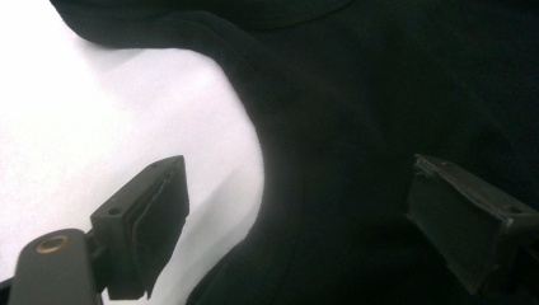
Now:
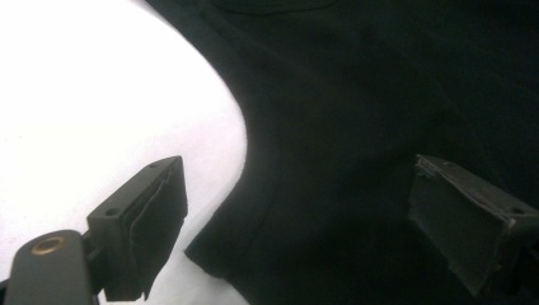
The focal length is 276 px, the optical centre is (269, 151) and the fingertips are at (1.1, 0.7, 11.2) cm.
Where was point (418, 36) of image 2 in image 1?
[445, 38]
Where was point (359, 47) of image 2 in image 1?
[377, 53]
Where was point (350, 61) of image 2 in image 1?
[367, 70]
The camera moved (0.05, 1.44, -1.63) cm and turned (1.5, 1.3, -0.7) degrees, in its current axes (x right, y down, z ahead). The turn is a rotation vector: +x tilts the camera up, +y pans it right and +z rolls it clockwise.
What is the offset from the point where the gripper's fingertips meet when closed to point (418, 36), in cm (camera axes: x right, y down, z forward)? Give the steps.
Same point in image 1: (445, 38)
Lens distortion: small
With the camera's turn undone = (445, 38) rotated by (-1.5, -1.3, 0.7) degrees = (436, 50)
Shift in x = 436 − 418 = 18 px
Pixels from centre = 436 − 269 = 167 px
Depth = (focal length × move right − pixels from centre × move ahead) / shift = (276 × 0.05 − 167 × (-1.63)) / 18 = (13.8 − (-272.21)) / 18 = 286.01 / 18 = 15.9 cm
Right of the camera = (x − centre x) × depth / focal length = (418 − 269) × 15.9 / 276 = 8.6 cm
Down from the camera = (y − centre y) × depth / focal length = (36 − 151) × 15.9 / 276 = -6.6 cm
From the fingertips = (right, down, depth) − fingertips = (8.6, -6.6, 15.9) − (1.1, 0.7, 11.2) = (7.5, -7.3, 4.7) cm
Between the fingers? no
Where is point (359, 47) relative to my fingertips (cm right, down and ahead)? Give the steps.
Same point in image 1: (377, 53)
Lens distortion: small
With the camera's turn undone = (377, 53) rotated by (-1.5, -1.3, 0.7) degrees = (370, 63)
Shift in y = 63 − 47 = 16 px
Pixels from centre = 63 − 151 = -88 px
Depth = (focal length × move down − pixels from centre × move ahead) / shift = (276 × 1.44 − (-88) × (-1.63)) / 16 = (397.44 − 143.44) / 16 = 254 / 16 = 15.9 cm
Right of the camera = (x − centre x) × depth / focal length = (359 − 269) × 15.9 / 276 = 5.2 cm
Down from the camera = (y − centre y) × depth / focal length = (47 − 151) × 15.9 / 276 = -6.0 cm
From the fingertips = (right, down, depth) − fingertips = (5.2, -6.0, 15.9) − (1.1, 0.7, 11.2) = (4.1, -6.7, 4.7) cm
Between the fingers? no
